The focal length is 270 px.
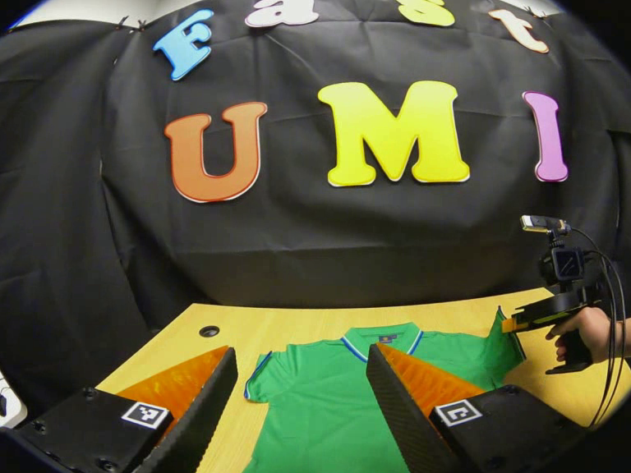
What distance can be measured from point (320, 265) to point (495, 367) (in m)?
0.47

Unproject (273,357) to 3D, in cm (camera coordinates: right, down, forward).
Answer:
(-8.1, 26.9, 45.9)

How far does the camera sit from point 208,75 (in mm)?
582

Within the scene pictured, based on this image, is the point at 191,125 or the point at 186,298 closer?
the point at 191,125

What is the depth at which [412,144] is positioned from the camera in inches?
21.64

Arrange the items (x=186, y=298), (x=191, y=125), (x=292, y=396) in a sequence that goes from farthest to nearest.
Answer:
(x=186, y=298), (x=191, y=125), (x=292, y=396)

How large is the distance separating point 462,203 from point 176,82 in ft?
2.94

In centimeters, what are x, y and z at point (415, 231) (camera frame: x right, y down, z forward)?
(23.3, -1.3, 58.3)

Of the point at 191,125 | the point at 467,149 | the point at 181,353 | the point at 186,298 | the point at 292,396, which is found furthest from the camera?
the point at 186,298

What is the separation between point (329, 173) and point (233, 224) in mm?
281

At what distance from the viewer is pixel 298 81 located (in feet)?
1.85

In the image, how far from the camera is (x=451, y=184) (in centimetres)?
55.0

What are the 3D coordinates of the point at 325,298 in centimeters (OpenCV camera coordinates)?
(2.7, 18.3, 66.5)

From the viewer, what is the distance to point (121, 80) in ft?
1.80

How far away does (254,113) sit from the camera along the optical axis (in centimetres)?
59.4

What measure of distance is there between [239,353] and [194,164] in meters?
0.55

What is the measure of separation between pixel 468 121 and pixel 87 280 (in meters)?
1.12

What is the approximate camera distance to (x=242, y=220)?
25.55 inches

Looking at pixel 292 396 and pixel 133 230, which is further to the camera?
pixel 133 230

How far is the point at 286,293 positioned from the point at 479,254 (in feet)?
1.70

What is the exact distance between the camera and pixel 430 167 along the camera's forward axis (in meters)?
0.55

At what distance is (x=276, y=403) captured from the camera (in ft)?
1.08
